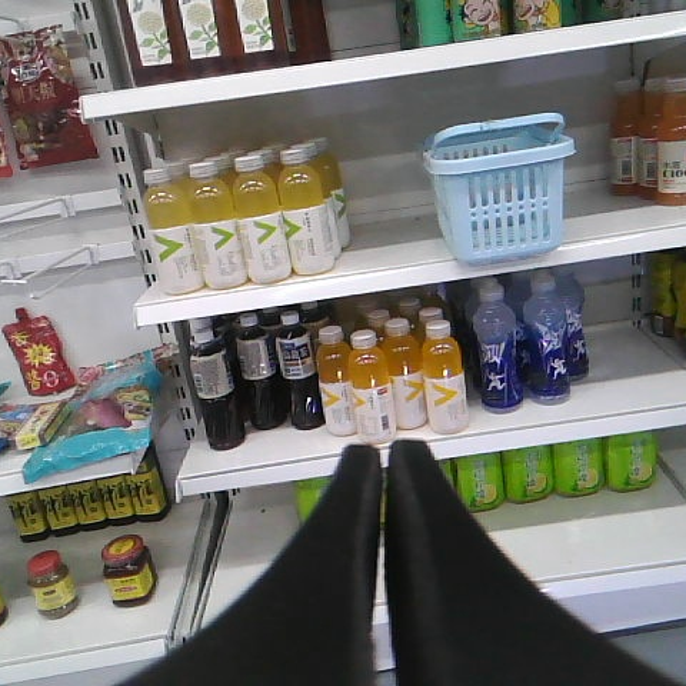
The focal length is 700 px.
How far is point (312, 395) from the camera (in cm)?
121.5
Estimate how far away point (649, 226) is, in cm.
106.9
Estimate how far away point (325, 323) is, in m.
1.247
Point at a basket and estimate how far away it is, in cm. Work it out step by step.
Pixel: (496, 170)
Opposite edges: (494, 120), (514, 257)
Size in pixels = √((514 - 494)² + (257 - 120)²) = 138 px
Actual size ≈ 19.1 cm
Depth = focal length × actual size / size in pixels = 700 × 19.1 / 138 = 96.9 cm
